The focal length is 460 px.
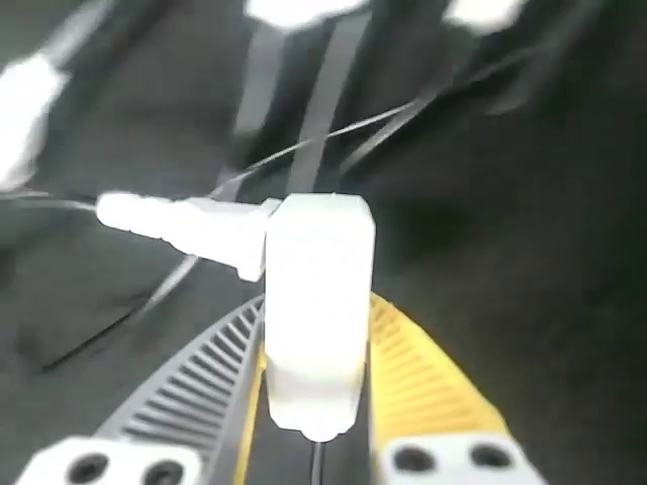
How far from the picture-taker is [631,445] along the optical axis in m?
0.158

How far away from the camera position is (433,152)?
148 millimetres

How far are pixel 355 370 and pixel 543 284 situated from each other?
0.075 metres

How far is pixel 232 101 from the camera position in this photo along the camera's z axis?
0.500 feet

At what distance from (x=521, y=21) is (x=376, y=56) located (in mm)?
43

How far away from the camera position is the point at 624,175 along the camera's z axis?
139 mm

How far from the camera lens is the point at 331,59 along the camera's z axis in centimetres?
14.5

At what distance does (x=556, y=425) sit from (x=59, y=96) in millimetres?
211

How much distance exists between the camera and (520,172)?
0.144 meters

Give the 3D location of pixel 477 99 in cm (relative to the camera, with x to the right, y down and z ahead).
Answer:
(4.8, -4.5, 14.2)

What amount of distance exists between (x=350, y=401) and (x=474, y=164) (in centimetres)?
8.3

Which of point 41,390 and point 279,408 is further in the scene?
point 41,390

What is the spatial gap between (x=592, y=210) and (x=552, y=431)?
78 mm

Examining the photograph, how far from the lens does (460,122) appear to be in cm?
14.4

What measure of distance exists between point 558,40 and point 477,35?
2.3 cm

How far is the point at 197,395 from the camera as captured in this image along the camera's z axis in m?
0.092

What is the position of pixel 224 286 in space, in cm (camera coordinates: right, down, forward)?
(-3.6, 1.5, 16.9)

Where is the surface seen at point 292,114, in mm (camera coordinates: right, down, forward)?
(-10, -43, 151)

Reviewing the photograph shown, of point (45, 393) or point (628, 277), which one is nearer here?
point (628, 277)

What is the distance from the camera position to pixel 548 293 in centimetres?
15.2
